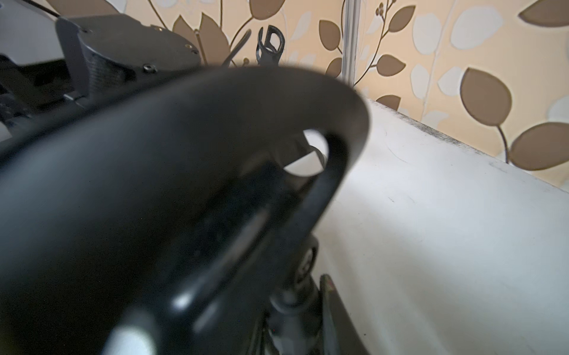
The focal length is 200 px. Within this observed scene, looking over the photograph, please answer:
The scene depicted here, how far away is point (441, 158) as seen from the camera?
0.373 metres

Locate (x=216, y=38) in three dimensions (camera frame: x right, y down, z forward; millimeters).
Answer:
(-209, -365, 572)

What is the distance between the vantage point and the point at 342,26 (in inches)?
25.70

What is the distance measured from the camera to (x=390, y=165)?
372 mm

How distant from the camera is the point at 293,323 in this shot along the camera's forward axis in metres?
0.066

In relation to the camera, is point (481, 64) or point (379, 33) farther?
point (379, 33)

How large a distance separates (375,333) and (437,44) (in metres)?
0.523

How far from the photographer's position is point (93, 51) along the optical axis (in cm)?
9.9

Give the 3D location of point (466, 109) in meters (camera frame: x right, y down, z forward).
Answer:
(0.359, -0.123, 0.403)

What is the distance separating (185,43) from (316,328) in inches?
6.78

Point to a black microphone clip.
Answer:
(215, 148)

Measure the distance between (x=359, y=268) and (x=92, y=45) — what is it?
0.279 meters

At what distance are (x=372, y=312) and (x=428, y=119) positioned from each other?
1.506 feet

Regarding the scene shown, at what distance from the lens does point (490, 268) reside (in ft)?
0.719

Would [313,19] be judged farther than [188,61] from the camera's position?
Yes

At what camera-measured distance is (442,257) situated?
233mm

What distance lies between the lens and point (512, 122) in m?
0.342

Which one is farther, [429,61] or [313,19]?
[313,19]
